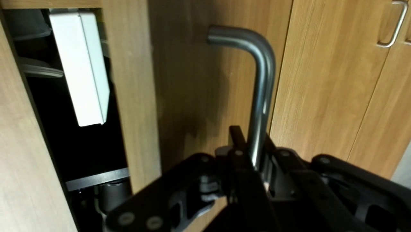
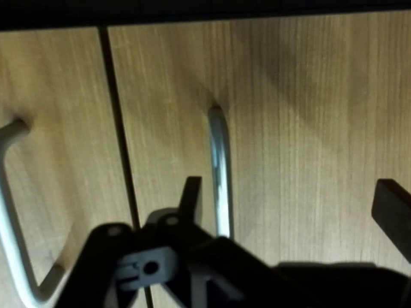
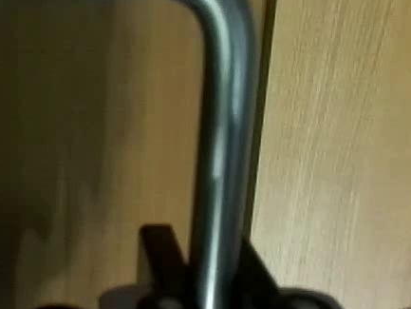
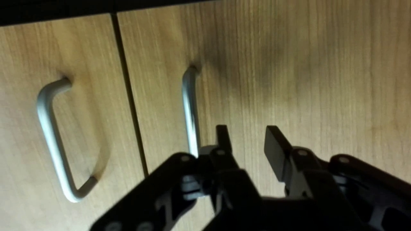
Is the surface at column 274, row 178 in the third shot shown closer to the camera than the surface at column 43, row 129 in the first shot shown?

no

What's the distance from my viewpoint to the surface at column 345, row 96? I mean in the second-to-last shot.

around 54.2 centimeters

